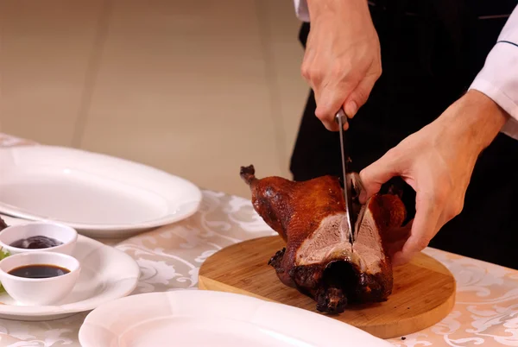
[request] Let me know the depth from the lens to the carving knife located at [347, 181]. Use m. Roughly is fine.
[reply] Approximately 1.3 metres.
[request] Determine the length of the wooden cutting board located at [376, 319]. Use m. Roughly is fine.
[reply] Approximately 0.3 metres.
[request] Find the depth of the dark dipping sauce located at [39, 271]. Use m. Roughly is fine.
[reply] Approximately 1.3 metres.
